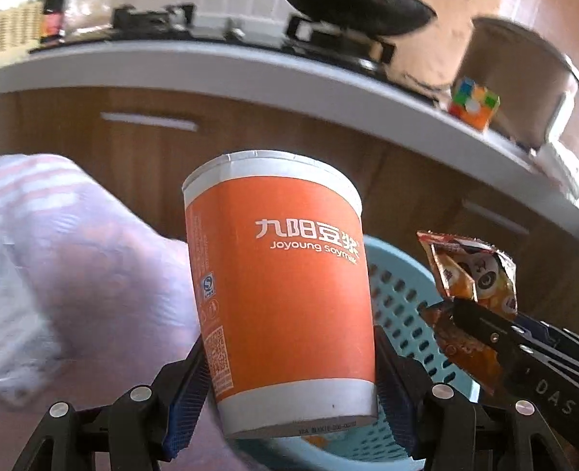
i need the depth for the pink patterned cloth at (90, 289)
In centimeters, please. 16.7 cm
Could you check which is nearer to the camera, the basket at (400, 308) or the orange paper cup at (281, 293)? The orange paper cup
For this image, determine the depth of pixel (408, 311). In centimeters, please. 35.6 cm
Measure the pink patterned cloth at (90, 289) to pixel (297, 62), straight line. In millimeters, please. 303 mm
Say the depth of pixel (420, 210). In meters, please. 0.376 m
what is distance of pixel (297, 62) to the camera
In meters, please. 0.300 m
